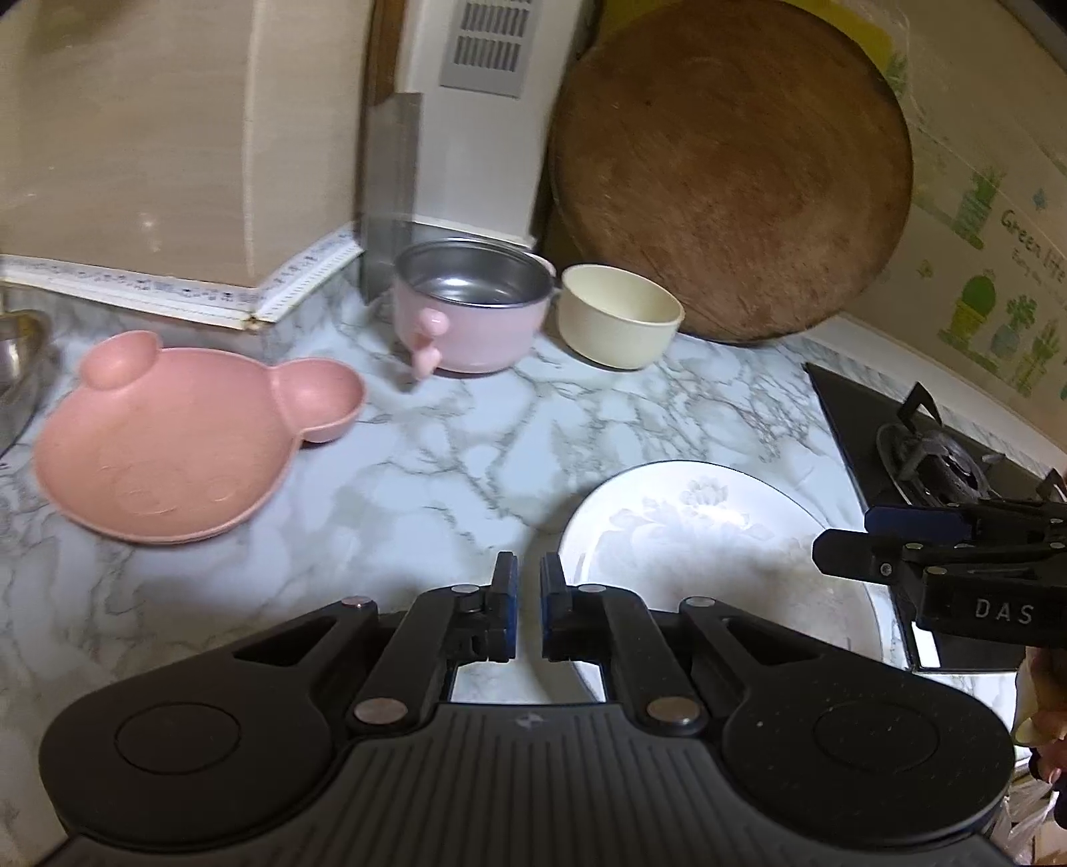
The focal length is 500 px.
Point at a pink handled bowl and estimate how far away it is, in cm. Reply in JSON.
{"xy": [474, 307], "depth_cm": 32.1}
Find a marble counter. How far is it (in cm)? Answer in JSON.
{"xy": [467, 467], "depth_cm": 31.3}
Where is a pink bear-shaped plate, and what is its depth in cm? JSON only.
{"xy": [181, 441], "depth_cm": 26.6}
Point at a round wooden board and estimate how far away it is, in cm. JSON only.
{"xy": [734, 174], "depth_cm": 39.1}
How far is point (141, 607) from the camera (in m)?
0.189
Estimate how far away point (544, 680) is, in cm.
22.1
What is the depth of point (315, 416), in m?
0.297
